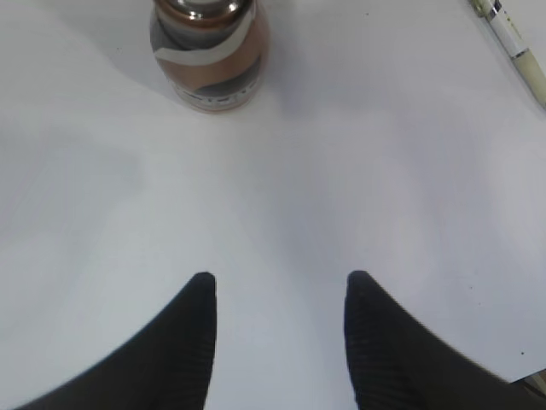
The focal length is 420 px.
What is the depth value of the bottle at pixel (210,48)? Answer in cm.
Approximately 16.7 centimetres.
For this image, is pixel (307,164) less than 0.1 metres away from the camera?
no
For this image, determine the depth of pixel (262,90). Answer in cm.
That's 28.3 centimetres.
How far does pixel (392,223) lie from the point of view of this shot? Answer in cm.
Roughly 29.4 centimetres.
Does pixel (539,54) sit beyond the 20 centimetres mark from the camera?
yes
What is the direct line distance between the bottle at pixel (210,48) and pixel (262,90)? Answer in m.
Close to 0.117 metres.
